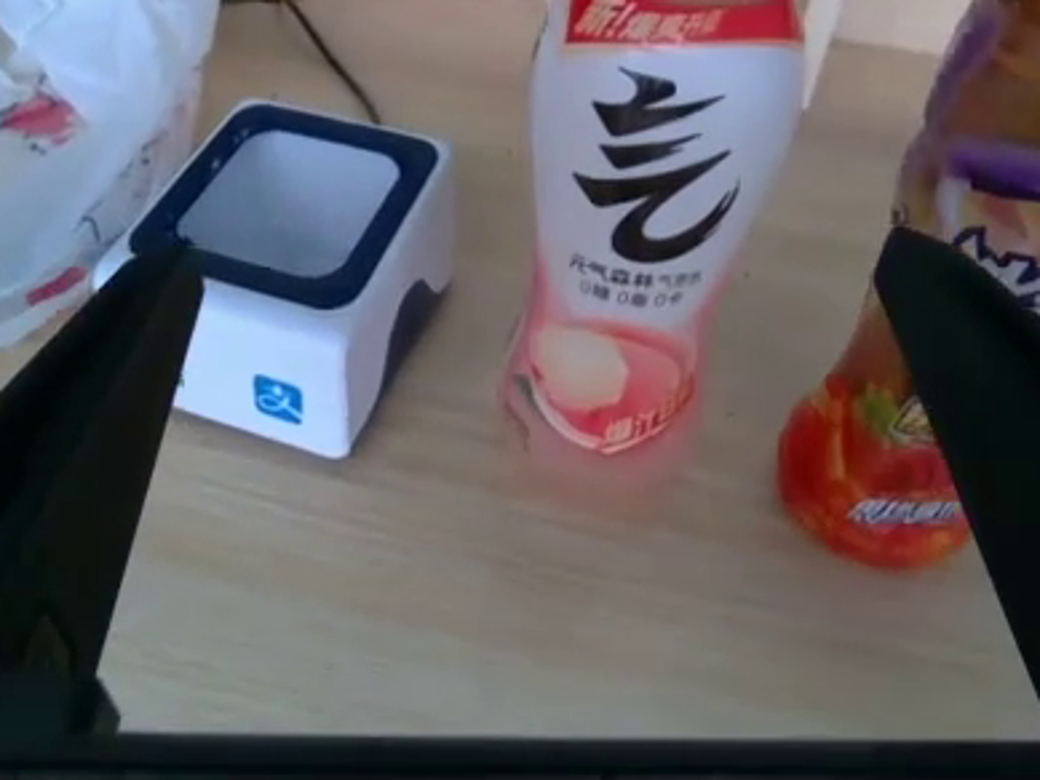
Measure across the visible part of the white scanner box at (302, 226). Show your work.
Real size: about 12.8 cm
Opposite edges: (193, 412), (364, 123)
Size in pixels = sqrt((364 - 193)^2 + (412 - 123)^2) = 336 px
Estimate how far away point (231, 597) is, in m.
0.274
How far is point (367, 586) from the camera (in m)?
0.278
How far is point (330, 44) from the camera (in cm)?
54.5
